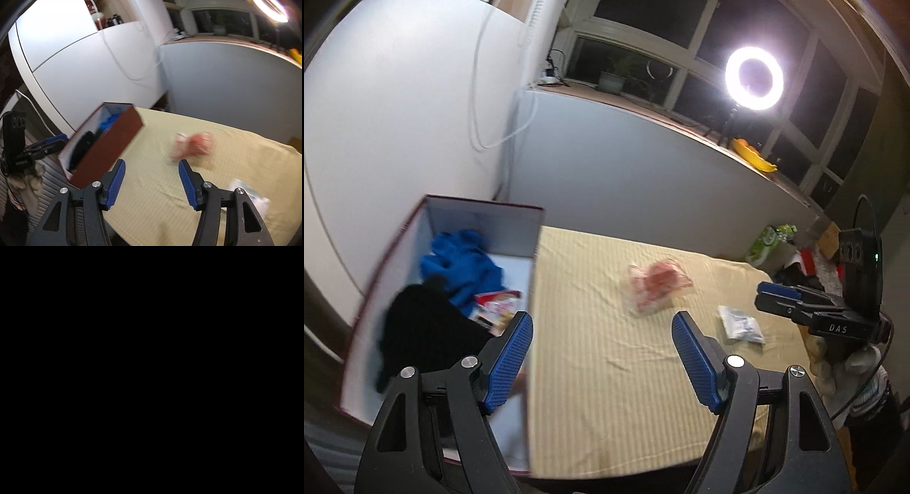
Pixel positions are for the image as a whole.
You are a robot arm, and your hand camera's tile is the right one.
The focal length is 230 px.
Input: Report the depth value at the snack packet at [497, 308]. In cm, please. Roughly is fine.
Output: 26 centimeters
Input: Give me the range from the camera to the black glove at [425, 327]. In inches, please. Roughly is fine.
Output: 6 inches
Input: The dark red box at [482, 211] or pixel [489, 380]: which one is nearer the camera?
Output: pixel [489, 380]
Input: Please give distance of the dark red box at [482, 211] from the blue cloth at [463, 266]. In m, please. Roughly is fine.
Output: 0.08 meters
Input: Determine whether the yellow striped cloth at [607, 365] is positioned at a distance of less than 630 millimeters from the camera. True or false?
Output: true
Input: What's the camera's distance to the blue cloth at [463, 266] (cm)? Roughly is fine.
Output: 25 centimeters
